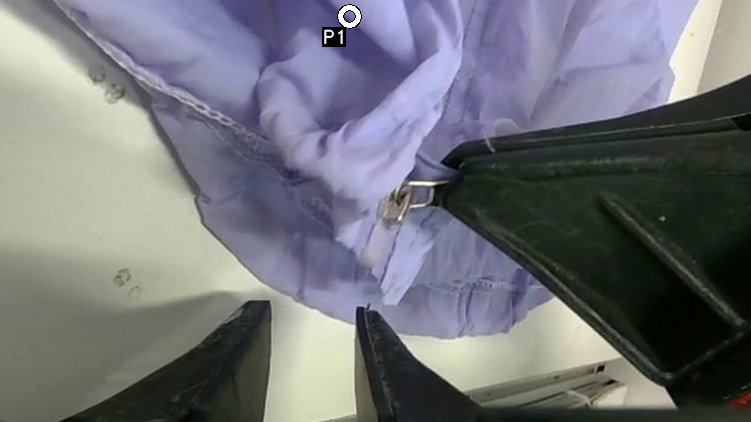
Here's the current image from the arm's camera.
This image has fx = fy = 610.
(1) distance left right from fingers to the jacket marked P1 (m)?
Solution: 0.01 metres right
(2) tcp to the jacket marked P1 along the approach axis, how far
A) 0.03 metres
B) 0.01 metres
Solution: A)
